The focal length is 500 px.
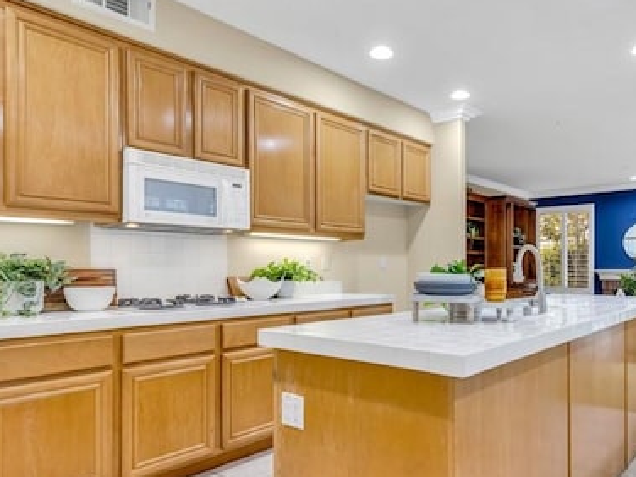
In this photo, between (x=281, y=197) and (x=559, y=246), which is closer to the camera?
(x=281, y=197)

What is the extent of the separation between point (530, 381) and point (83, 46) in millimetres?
2624

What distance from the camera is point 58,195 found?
2670 millimetres

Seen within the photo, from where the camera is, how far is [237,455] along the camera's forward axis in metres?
2.99

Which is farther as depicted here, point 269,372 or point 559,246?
point 559,246

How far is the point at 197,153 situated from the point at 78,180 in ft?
2.18

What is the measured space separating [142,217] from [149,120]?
1.78ft

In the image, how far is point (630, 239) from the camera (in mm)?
8331

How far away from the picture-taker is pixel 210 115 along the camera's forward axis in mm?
3241

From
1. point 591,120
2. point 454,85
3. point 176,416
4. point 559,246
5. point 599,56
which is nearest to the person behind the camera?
point 176,416

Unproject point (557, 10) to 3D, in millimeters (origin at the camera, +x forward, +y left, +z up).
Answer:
(2788, -1389, 1319)

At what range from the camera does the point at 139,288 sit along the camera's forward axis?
319cm

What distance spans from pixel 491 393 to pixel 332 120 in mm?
2936

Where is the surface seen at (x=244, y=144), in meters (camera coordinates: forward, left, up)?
(3.39, 0.45, 0.60)

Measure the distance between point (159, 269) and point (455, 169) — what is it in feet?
9.16

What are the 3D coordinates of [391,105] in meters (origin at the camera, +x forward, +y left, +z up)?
(4.45, -0.67, 1.17)

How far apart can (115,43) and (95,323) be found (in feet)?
4.86

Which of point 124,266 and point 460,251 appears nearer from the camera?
point 124,266

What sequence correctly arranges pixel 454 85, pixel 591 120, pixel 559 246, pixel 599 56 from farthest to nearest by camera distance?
pixel 559 246
pixel 591 120
pixel 454 85
pixel 599 56

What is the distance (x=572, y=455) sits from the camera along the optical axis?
5.97 ft

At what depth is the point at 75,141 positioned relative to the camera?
273 cm

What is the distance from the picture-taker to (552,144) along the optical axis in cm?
578

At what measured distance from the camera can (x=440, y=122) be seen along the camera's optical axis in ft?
15.7
